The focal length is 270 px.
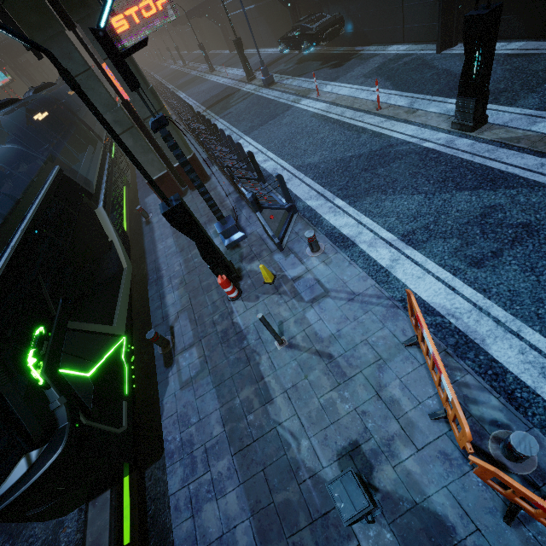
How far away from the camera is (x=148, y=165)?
1030 centimetres

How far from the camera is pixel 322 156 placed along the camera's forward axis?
934 centimetres

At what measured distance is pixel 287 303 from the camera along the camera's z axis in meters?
5.95

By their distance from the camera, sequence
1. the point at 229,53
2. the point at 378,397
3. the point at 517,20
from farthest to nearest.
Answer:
1. the point at 229,53
2. the point at 517,20
3. the point at 378,397

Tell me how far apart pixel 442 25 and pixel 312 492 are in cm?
1521

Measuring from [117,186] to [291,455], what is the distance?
495 inches

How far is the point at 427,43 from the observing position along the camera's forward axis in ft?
39.4

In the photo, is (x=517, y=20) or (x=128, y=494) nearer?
(x=128, y=494)

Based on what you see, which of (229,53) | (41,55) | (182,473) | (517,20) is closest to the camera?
(182,473)

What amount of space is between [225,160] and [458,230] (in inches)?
332

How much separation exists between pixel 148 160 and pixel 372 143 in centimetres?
797

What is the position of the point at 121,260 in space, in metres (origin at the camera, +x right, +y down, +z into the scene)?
(-4.60, -0.38, 8.29)

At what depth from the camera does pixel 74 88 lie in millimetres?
3812

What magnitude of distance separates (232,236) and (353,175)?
3.97m

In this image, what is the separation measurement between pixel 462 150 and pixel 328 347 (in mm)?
6159

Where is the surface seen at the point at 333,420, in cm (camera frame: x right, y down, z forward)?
(93, 227, 421)

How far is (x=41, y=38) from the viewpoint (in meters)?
7.48

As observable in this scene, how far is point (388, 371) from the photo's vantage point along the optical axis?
4348mm

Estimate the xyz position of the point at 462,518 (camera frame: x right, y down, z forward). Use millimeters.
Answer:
(2159, 2790, 3105)

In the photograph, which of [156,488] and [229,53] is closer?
[156,488]

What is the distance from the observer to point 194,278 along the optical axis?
775cm

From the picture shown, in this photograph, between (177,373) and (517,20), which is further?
(517,20)

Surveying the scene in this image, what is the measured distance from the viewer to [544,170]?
562 centimetres
